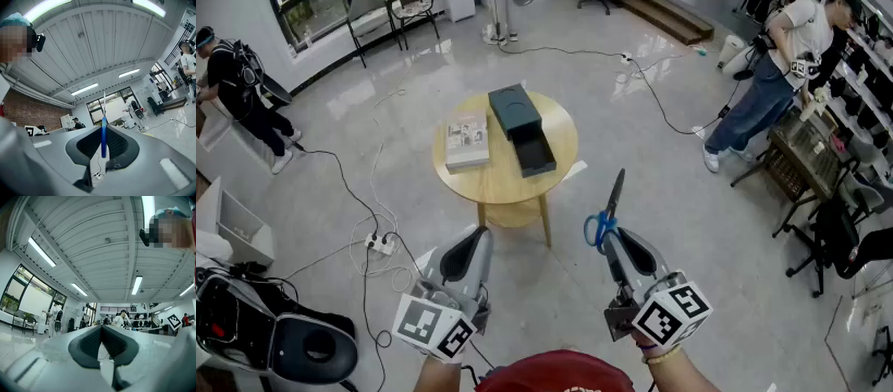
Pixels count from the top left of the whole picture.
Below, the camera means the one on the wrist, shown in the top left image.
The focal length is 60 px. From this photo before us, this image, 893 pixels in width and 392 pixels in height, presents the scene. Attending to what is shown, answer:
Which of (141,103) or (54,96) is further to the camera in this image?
(141,103)

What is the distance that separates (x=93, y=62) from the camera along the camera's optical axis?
1.688 meters

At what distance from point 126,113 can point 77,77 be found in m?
2.988

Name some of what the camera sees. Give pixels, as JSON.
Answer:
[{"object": "blue handle", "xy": [103, 140]}]

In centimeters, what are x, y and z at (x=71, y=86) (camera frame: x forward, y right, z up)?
(211.0, -101.1, 44.1)

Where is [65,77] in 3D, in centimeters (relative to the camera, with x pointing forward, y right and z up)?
(187.0, -114.6, 70.3)

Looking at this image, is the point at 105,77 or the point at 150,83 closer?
the point at 105,77

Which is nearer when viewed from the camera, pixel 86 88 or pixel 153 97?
pixel 86 88

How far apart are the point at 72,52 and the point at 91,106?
3285 mm

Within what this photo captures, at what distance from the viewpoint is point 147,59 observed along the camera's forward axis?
1.944 m

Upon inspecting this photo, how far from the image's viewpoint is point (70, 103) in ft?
12.413

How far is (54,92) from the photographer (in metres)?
2.163

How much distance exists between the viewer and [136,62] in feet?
6.239

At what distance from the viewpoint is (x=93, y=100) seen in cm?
397.9

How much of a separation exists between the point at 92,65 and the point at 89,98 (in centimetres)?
234.6

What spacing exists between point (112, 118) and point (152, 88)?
132.65 inches

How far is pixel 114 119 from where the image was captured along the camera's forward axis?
11.447 feet

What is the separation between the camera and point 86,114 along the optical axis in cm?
374.0
